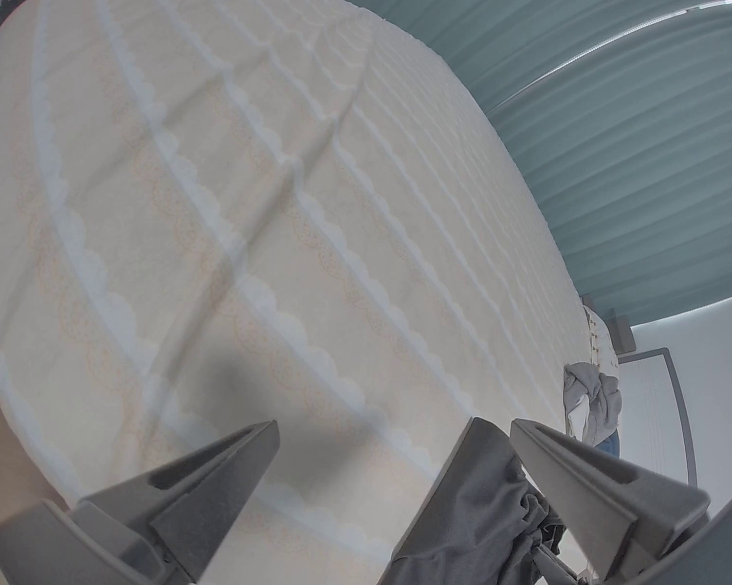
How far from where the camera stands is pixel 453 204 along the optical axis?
1.142 ft

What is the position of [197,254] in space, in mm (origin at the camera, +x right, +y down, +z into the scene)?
(-96, -22, 130)

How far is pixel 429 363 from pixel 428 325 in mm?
36

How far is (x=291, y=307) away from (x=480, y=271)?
27.9 cm

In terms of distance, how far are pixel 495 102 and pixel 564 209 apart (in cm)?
74.1

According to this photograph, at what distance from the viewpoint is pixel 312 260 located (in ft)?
0.582

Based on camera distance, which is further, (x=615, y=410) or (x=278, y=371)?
(x=615, y=410)

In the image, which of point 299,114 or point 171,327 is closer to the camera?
point 171,327

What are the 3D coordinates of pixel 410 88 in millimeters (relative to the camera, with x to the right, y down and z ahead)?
(80, -414, 423)

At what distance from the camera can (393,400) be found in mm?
182

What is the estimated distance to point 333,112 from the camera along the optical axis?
238mm

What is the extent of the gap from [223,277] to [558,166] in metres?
1.655

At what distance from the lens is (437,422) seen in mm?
201

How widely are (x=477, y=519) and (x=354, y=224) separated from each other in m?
0.297

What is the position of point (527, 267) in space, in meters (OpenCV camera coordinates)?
(0.378, -0.063, 0.521)

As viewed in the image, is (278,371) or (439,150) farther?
(439,150)

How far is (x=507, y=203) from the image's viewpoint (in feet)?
1.913

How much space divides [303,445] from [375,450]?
0.054 metres

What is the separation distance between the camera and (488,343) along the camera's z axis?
29.3cm

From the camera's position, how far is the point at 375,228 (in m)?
0.229

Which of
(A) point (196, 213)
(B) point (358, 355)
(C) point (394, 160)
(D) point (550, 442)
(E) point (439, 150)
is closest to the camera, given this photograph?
(D) point (550, 442)

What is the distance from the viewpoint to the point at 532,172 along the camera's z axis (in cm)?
119.9

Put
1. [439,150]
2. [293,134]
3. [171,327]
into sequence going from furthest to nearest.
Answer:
[439,150] > [293,134] > [171,327]
